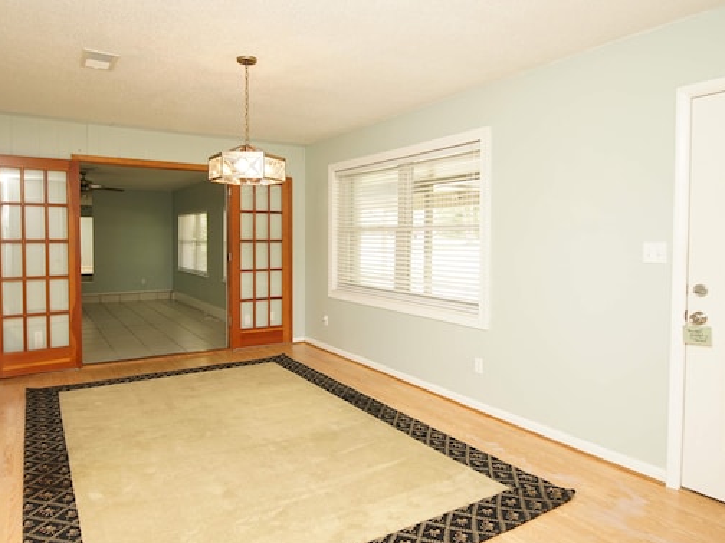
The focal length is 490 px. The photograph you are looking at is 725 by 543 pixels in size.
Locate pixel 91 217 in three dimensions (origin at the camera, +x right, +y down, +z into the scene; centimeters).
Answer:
(-544, -108, 935)

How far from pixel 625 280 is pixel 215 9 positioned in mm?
2696

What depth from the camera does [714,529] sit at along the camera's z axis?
7.74 ft

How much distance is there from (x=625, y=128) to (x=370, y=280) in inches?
110

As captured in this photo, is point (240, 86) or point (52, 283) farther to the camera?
point (52, 283)

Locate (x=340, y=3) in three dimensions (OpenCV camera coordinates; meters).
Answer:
(-0.11, -1.33, 2.37)

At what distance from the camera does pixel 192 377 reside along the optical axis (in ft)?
14.7

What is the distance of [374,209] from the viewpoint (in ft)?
16.4

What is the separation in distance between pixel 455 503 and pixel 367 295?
2795 mm

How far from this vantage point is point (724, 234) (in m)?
2.55

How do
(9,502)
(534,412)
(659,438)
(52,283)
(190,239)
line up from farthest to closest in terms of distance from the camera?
(190,239)
(52,283)
(534,412)
(659,438)
(9,502)

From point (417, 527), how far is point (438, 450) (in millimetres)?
853

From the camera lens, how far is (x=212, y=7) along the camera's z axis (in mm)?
2367

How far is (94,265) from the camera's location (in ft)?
30.9

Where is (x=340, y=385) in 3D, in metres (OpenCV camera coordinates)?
(-0.21, 1.02, 4.35)

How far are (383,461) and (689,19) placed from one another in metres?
2.89

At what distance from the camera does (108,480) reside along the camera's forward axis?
8.35ft

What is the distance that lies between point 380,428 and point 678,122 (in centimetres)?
252

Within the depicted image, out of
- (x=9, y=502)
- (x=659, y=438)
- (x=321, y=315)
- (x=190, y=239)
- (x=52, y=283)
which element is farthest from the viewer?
(x=190, y=239)

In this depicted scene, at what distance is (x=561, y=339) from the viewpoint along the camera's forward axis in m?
3.25

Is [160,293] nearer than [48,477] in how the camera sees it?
No

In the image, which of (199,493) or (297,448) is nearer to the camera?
(199,493)

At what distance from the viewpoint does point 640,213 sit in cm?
283
